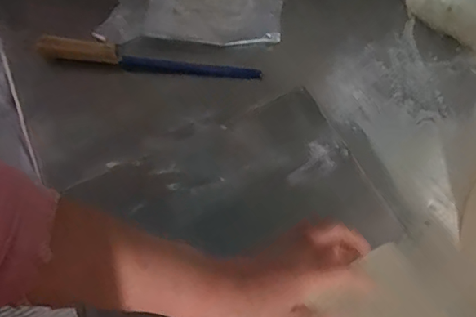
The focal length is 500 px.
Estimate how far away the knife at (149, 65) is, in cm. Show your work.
Edge pixels: (36, 43), (261, 79)
True size across the view ≈ 32.2 cm
Apparent size = √((261 − 36)² + (79 − 43)²) = 228 px
Distance = focal length × true size / apparent size = 500 × 32.2 / 228 = 70.6 cm
